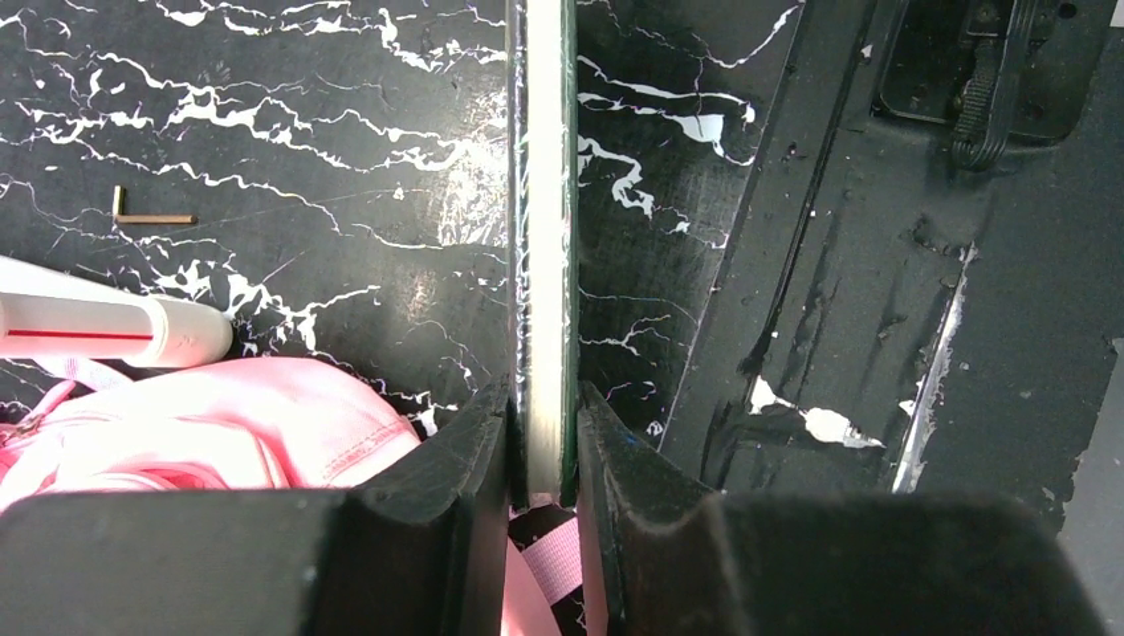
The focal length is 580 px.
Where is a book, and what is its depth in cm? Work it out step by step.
Pixel: (542, 239)
Endpoints: (510, 253), (574, 252)
Size in the image = √((574 - 510)² + (253 - 252)²) = 64 px
Physical size ≈ 1.4 cm
Depth = focal length × physical size / size in the image = 580 × 1.4 / 64 = 12.7 cm
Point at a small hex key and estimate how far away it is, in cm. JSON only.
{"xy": [150, 217], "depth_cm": 33.4}
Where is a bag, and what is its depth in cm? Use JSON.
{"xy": [200, 423], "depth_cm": 23.7}
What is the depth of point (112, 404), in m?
0.28
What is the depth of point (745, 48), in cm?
25.3
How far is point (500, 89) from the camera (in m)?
0.28
